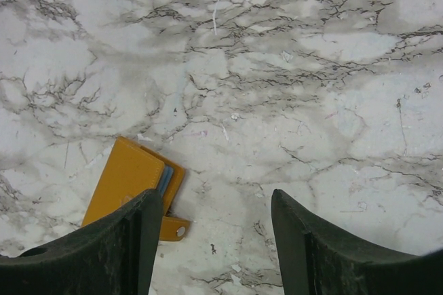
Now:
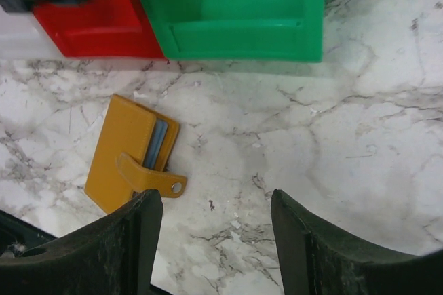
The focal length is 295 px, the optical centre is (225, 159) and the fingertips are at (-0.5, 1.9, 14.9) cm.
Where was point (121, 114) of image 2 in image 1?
[126, 157]
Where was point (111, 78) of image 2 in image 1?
[115, 118]
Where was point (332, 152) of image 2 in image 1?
[328, 206]
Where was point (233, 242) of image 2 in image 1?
[233, 285]
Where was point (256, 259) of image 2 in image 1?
out of view
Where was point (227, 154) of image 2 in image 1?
[230, 201]
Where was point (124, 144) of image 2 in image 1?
[129, 186]
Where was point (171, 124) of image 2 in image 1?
[177, 170]
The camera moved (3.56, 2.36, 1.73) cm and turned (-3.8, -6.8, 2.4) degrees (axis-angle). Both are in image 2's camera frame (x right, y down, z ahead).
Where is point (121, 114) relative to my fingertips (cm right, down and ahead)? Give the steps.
Same point in image 1: (126, 157)
Lens distortion: small
Corrected for the turn = (126, 157) rotated by (3.8, 6.8, -2.4) degrees = (163, 141)
Shift in x = 163 - 121 = 42 px
Pixels from centre = 163 - 225 = -62 px
Depth = (focal length · move right - pixels from centre · move ahead) / shift = (295 · 3.56 - (-62) · 1.73) / 42 = (1050.2 - (-107.26)) / 42 = 1157.46 / 42 = 27.6 cm
Right of the camera = (x - centre x) · depth / focal length = (121 - 225) · 27.6 / 295 = -9.7 cm
Down from the camera = (y - centre y) · depth / focal length = (114 - 159) · 27.6 / 295 = -4.2 cm
Offset = (right, down, depth) - fingertips = (-9.7, -4.2, 27.6) - (-0.5, 1.9, 14.9) = (-9.2, -6.1, 12.7) cm
Between the fingers? no
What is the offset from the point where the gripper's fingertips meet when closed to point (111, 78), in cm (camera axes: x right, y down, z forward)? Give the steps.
Same point in image 1: (115, 118)
Lens distortion: small
Corrected for the turn = (115, 118) rotated by (3.8, 6.8, -2.4) degrees = (150, 104)
Shift in x = 150 - 111 = 39 px
Pixels from centre = 150 - 225 = -75 px
Depth = (focal length · move right - pixels from centre · move ahead) / shift = (295 · 3.56 - (-75) · 1.73) / 39 = (1050.2 - (-129.75)) / 39 = 1179.95 / 39 = 30.3 cm
Right of the camera = (x - centre x) · depth / focal length = (111 - 225) · 30.3 / 295 = -11.7 cm
Down from the camera = (y - centre y) · depth / focal length = (78 - 159) · 30.3 / 295 = -8.3 cm
Offset = (right, down, depth) - fingertips = (-11.7, -8.3, 30.3) - (-0.5, 1.9, 14.9) = (-11.2, -10.2, 15.4) cm
Between the fingers? no
